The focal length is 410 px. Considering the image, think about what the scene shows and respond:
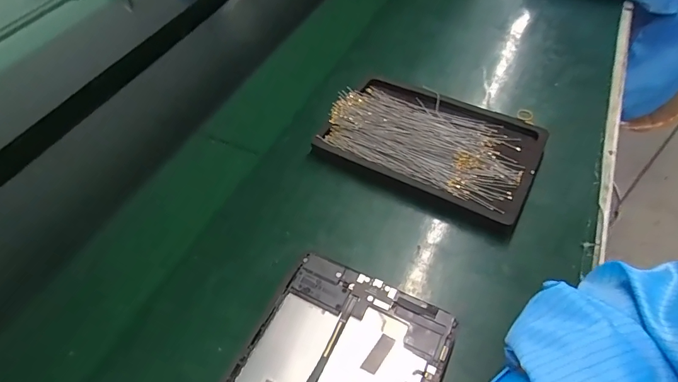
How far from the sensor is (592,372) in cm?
25.4

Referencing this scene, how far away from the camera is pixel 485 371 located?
0.355 m

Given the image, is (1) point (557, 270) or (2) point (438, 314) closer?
(2) point (438, 314)

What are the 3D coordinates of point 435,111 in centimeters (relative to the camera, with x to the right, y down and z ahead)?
(12.5, -10.4, 52.9)

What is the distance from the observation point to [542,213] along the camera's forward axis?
1.445ft

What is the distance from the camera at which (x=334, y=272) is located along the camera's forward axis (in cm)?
38.8

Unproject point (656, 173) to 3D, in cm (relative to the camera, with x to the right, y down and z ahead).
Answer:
(102.0, -5.7, 131.6)

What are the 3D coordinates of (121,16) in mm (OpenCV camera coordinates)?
(-610, -492, 1132)

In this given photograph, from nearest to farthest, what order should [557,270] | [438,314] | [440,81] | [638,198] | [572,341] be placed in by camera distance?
[572,341], [438,314], [557,270], [440,81], [638,198]

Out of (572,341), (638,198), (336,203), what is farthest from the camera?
(638,198)

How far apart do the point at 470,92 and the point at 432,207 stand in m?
0.239

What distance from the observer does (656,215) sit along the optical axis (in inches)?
49.10

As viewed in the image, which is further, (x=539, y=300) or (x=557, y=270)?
(x=557, y=270)

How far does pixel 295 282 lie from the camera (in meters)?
0.385

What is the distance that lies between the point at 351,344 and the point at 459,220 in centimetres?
17.7

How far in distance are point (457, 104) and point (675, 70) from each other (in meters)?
0.539

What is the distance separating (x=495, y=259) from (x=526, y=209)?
0.072m

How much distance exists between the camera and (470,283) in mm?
400

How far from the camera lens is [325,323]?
0.361 meters

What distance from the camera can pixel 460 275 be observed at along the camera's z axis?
40.6 cm

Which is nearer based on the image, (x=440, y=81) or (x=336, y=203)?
(x=336, y=203)

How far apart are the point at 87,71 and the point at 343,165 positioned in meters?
1.076
